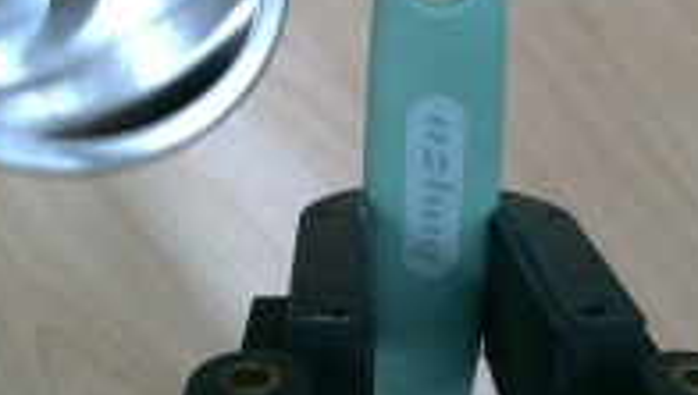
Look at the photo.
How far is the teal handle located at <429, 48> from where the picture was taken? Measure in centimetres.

It's about 9.0 cm away.

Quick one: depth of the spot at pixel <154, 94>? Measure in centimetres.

The camera is 26.7 cm from the spot at pixel <154, 94>.

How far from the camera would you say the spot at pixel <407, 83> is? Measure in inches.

3.6 in or so.

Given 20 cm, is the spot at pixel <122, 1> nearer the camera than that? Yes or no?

no

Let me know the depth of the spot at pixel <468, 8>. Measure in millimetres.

Roughly 88 mm from the viewpoint.

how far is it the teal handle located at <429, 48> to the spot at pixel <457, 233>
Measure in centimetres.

About 2.3 cm.

